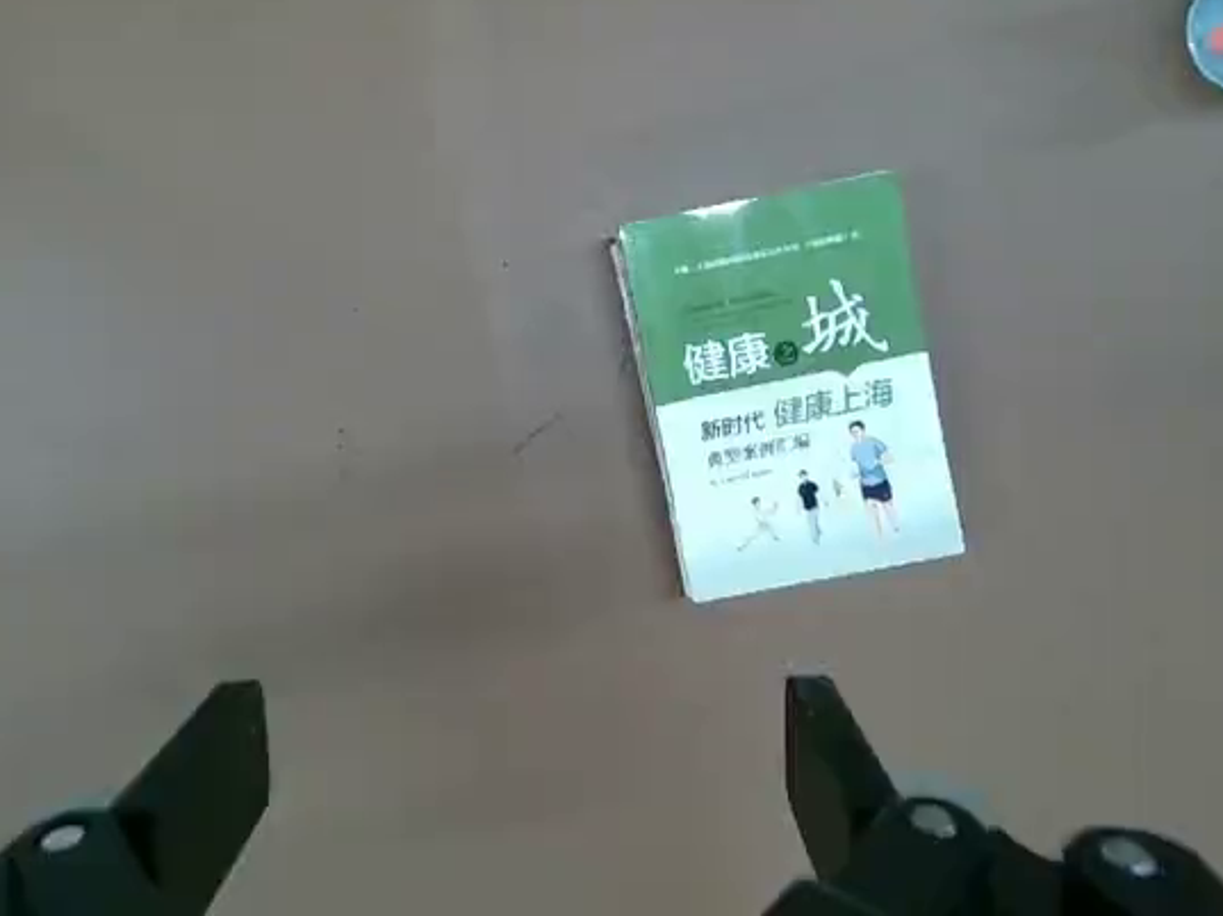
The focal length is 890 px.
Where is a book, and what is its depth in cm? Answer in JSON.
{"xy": [773, 313], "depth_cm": 54.0}
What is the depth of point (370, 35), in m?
0.58
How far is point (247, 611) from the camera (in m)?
0.59
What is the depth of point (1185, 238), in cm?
58.0
